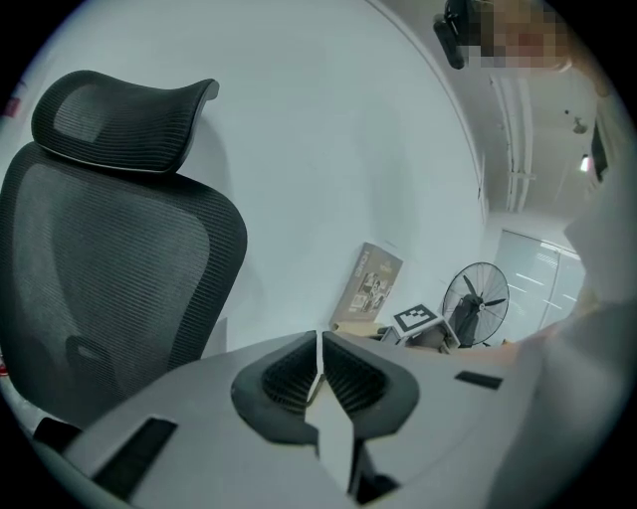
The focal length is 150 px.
- How far into the scene is the grey-brown book near (x=367, y=287), counting from the camera, in inches?
- 16.8 in, roughly.
- the spot at pixel (x=431, y=315) vs the spot at pixel (x=201, y=271), which is further away
- It would be the spot at pixel (x=431, y=315).
- Does the spot at pixel (x=266, y=135) or the spot at pixel (x=380, y=207) sit farther from the camera?
- Looks like the spot at pixel (x=380, y=207).
- What's the z-distance of the spot at pixel (x=179, y=261) from the camera, in inches?
- Maybe 5.4 in.
- Given the spot at pixel (x=372, y=238) and the spot at pixel (x=272, y=346), return the one farther from the camera.
- The spot at pixel (x=372, y=238) lies farther out.
